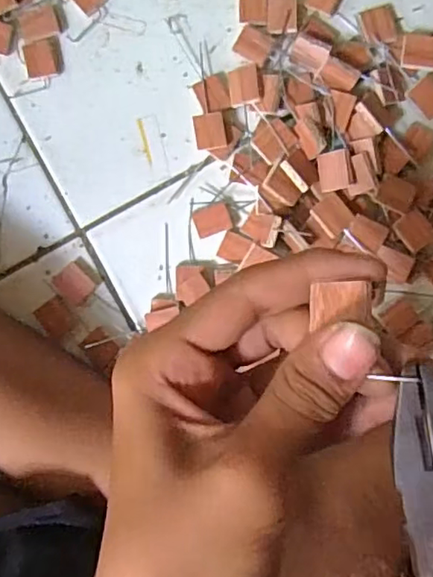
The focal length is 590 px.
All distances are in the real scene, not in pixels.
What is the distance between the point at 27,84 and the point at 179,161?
0.11 meters

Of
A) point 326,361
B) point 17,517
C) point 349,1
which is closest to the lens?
point 326,361

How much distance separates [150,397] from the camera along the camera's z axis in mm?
195

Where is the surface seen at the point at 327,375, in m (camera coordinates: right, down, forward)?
(0.034, 0.026, 0.184)

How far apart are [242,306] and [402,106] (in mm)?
245

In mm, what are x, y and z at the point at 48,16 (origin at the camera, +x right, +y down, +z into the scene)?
(-109, -177, 379)

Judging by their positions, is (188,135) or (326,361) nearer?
(326,361)

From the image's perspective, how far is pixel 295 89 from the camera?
37.7 cm

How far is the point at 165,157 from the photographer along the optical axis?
388mm

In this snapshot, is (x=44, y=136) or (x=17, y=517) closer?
(x=17, y=517)

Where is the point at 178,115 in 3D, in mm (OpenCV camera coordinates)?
(-25, -114, 387)

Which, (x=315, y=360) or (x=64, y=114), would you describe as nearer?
(x=315, y=360)

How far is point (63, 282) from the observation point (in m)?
0.39

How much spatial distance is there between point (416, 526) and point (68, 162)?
30.4cm

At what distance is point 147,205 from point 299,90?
0.12 metres

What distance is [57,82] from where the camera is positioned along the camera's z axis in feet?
1.27

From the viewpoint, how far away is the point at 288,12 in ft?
1.21

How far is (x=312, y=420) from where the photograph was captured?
0.604 ft

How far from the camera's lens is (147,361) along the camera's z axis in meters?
0.20

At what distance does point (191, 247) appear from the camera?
1.283ft

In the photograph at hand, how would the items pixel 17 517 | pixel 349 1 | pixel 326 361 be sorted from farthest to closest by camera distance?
pixel 349 1
pixel 17 517
pixel 326 361

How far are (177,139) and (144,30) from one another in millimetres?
74

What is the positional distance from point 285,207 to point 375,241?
0.200 feet
